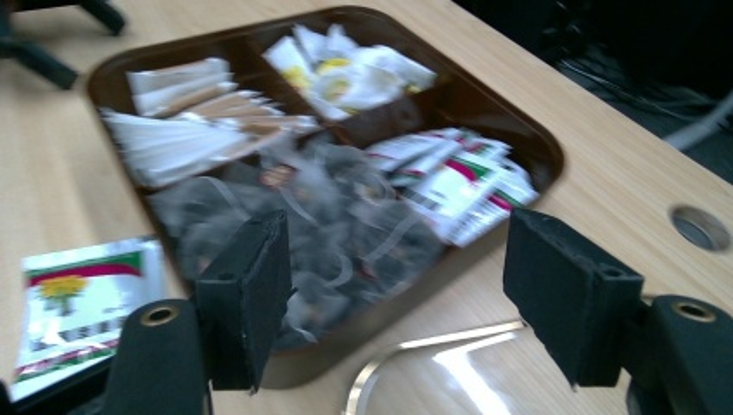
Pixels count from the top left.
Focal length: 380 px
The estimated distance from the lid at <450, 374> to the spot at pixel <498, 137> is 18.4 cm.
In this image, the depth of the lid at <450, 374> is roughly 21.7 cm.
Going straight from the spot at pixel <548, 260> to the spot at pixel <640, 196> covers 32.5 cm.
The estimated depth of the spot at pixel <57, 344> from the camera is 19.6 cm.
distance from the spot at pixel <147, 83> to the spot at pixel <52, 64> is roughly 10.3 cm
Subtracting the depth of the spot at pixel <147, 83> from that of the spot at pixel <640, 196> gives 5.7 cm.
Measured in 3D, the distance from the spot at pixel <227, 18> to the spot at pixel <57, 344> is 37.4 cm.
The depth of the spot at pixel <227, 18> is 43.1 cm.
